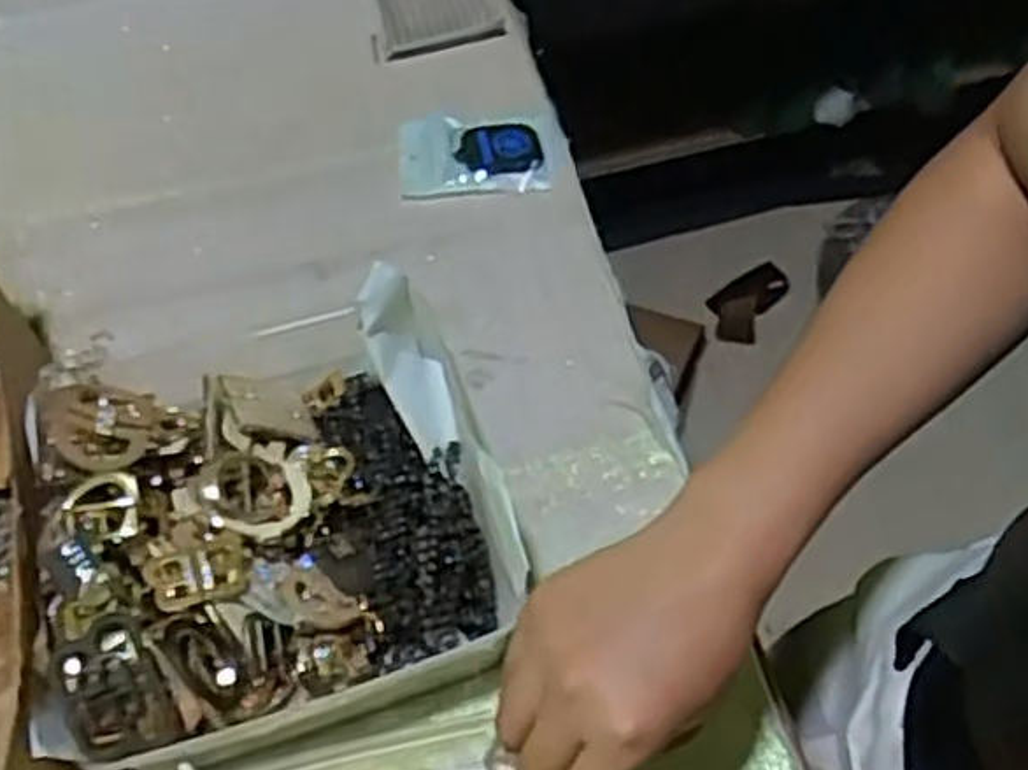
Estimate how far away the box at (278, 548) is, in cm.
53.6
